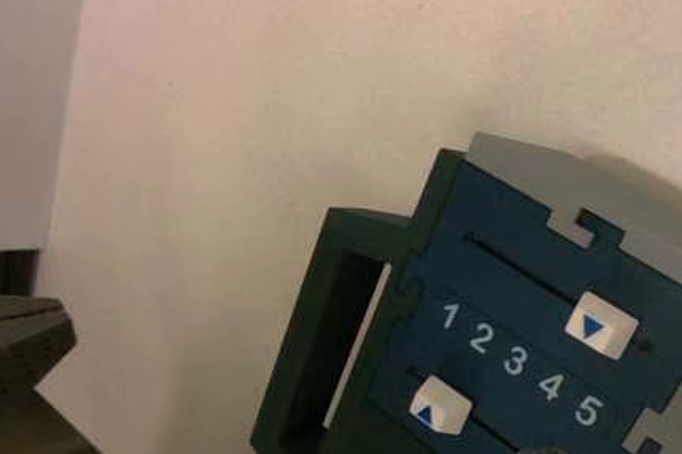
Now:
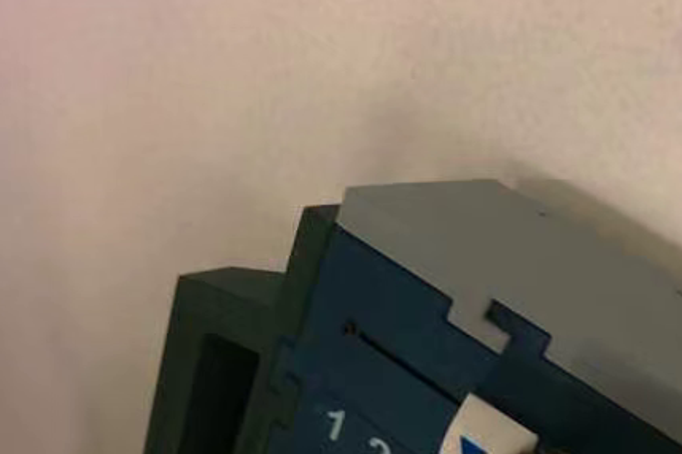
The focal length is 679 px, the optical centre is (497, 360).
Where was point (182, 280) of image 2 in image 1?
[331, 211]
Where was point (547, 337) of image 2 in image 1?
[622, 233]
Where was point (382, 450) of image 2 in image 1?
[487, 332]
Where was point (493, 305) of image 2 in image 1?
[583, 212]
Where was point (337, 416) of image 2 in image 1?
[452, 308]
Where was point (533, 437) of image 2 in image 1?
[609, 305]
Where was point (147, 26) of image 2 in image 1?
[281, 40]
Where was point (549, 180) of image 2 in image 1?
[610, 157]
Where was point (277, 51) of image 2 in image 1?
[391, 59]
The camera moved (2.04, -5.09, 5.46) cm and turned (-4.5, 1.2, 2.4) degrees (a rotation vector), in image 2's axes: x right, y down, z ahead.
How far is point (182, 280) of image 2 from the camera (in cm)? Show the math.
In image 1: (331, 211)
Lens distortion: small
With the camera's turn undone = (331, 211) rotated by (4.5, -1.2, -2.4) degrees = (305, 161)
Parallax in x = 305 - 182 = 123 px
Pixels from centre = 305 - 497 = -192 px
Depth = (focal length * move right - pixels from centre * move ahead) / parallax = (679 * 2.04 - (-192) * 5.46) / 123 = (1385.16 - (-1048.32)) / 123 = 2433.48 / 123 = 19.8 cm
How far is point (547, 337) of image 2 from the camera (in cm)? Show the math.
In image 1: (622, 233)
Lens distortion: small
With the camera's turn undone = (622, 233) rotated by (4.5, -1.2, -2.4) degrees = (603, 172)
Parallax in y = 172 - 337 = -165 px
Pixels from centre = 172 - 360 = -188 px
Depth = (focal length * move down - pixels from centre * move ahead) / parallax = (679 * (-5.09) - (-188) * 5.46) / (-165) = (-3456.11 - (-1026.48)) / (-165) = -2429.63 / (-165) = 14.7 cm
